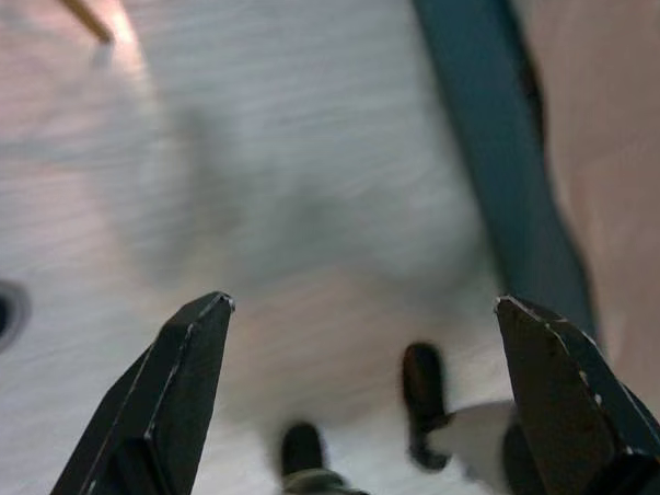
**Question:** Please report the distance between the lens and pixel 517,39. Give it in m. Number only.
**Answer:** 0.493

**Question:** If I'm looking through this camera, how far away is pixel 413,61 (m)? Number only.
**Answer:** 0.779

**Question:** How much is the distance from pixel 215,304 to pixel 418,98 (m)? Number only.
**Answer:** 0.746

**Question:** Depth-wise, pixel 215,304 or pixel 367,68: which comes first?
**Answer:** pixel 215,304

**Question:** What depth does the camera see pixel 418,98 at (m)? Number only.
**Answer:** 0.771

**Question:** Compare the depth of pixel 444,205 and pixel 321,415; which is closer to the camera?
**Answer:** pixel 321,415

